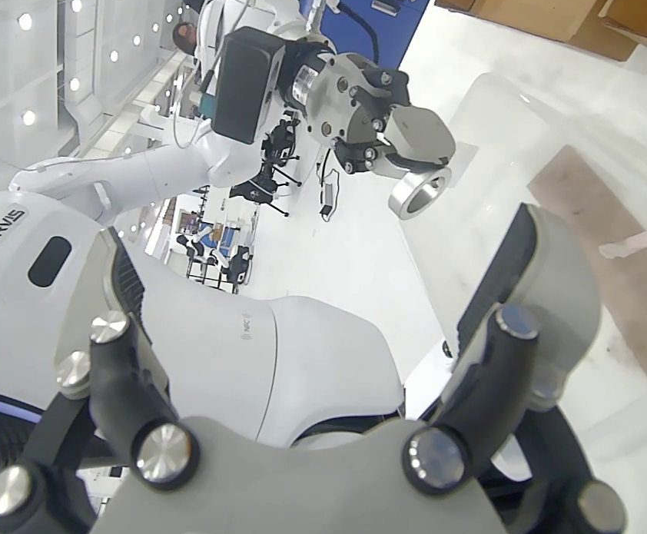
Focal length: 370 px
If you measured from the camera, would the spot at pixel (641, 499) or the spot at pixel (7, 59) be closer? the spot at pixel (641, 499)
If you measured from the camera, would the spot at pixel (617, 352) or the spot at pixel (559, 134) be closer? the spot at pixel (617, 352)
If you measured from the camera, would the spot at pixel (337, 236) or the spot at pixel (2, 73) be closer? the spot at pixel (337, 236)
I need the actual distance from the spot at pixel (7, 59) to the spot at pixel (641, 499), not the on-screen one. 525 cm
